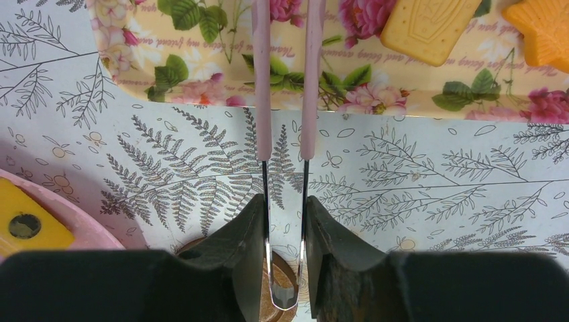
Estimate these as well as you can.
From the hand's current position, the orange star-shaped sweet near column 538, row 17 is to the right.
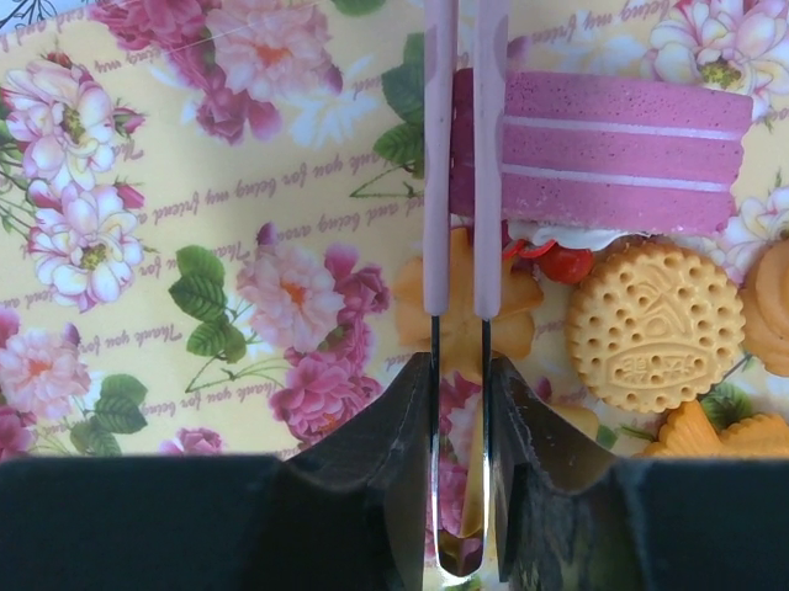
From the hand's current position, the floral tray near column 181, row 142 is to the left.
